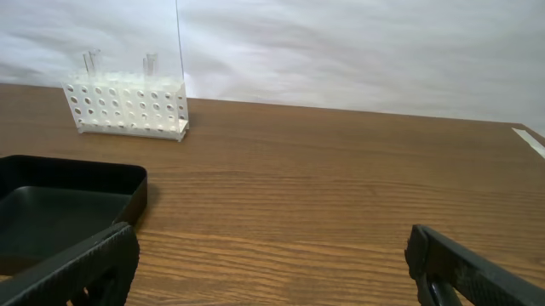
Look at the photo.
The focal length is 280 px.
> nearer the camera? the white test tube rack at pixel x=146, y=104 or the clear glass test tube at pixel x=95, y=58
white test tube rack
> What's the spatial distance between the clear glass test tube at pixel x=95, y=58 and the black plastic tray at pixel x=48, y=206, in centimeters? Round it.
40
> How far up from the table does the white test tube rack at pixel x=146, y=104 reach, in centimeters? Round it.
9
